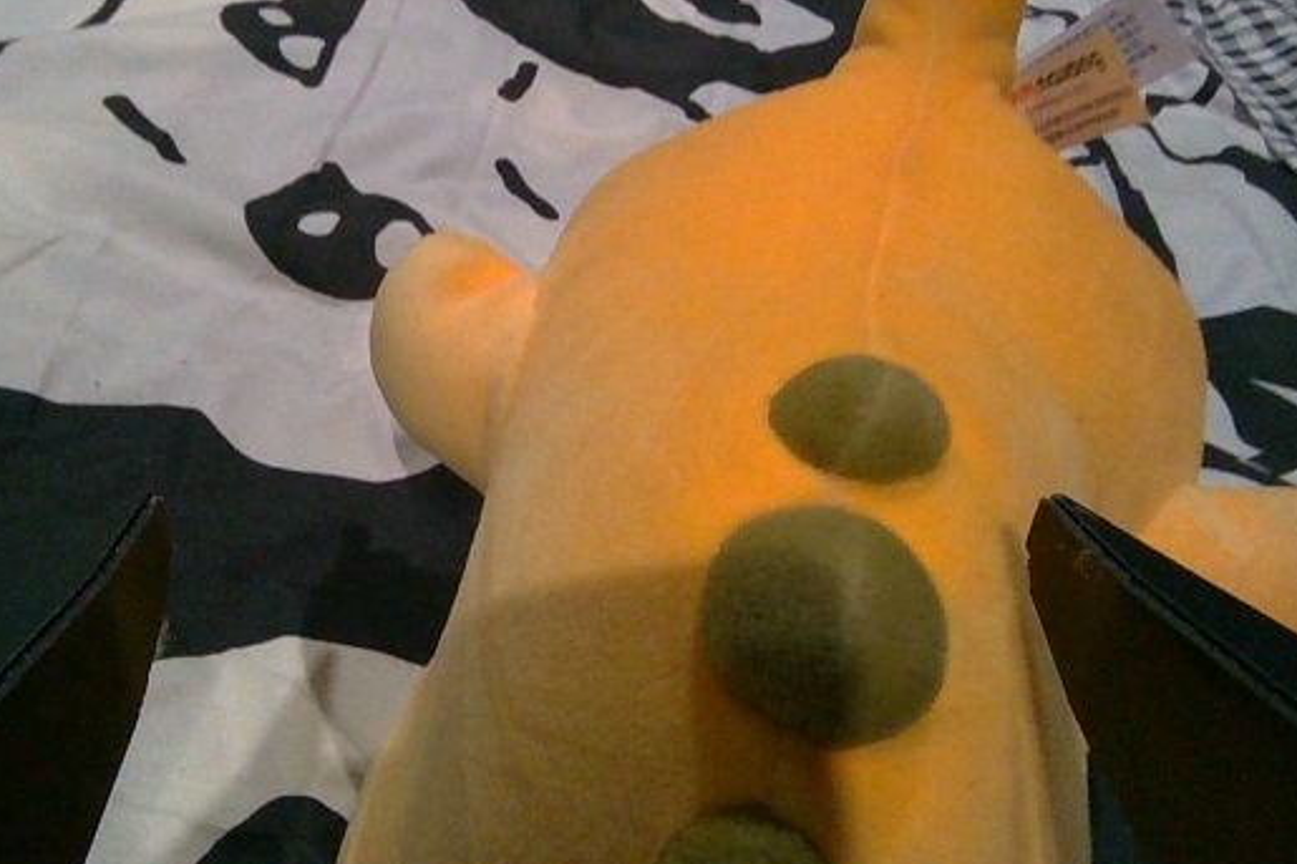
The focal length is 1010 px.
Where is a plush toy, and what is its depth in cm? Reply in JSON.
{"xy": [837, 452], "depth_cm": 10.5}
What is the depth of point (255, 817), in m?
0.19
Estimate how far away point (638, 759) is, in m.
0.10
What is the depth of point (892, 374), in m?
0.11
